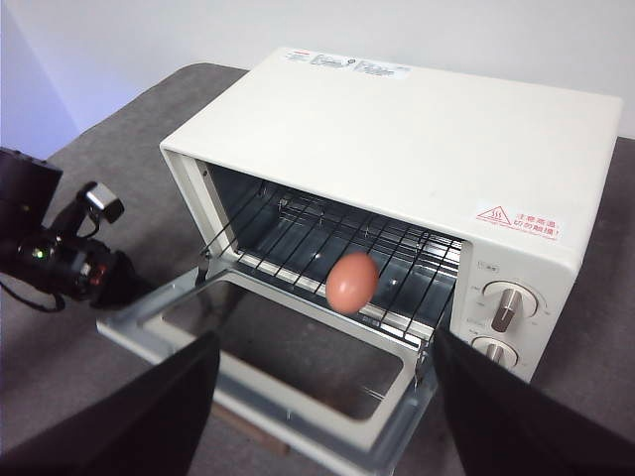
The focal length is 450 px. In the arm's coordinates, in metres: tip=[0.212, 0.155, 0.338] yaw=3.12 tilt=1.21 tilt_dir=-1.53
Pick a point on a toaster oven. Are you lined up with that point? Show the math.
Toaster oven: pixel (417, 129)
Spot straight below the gripper: below the image
Gap right in the image ≈ 0.063 m
Gap up in the image ≈ 0.277 m
Image right, in the arm's axes = (cos(yaw), sin(yaw)) = (cos(3.12), sin(3.12)) = (-1.000, 0.022)
Image up, in the arm's axes = (-sin(yaw), cos(yaw)) = (-0.022, -1.000)
Move = gap right × image right + gap up × image up = 0.063 × (-1.000, 0.022) + 0.277 × (-0.022, -1.000) = (-0.069, -0.276) m
Target = tip + move = (0.212, 0.155) + (-0.069, -0.276) = (0.143, -0.121) m
Distance to move = √((-0.069)² + (-0.276)²) = 0.284 m
Lined up (within 0.02 m)? 0.284 ≥ 0.02, so no
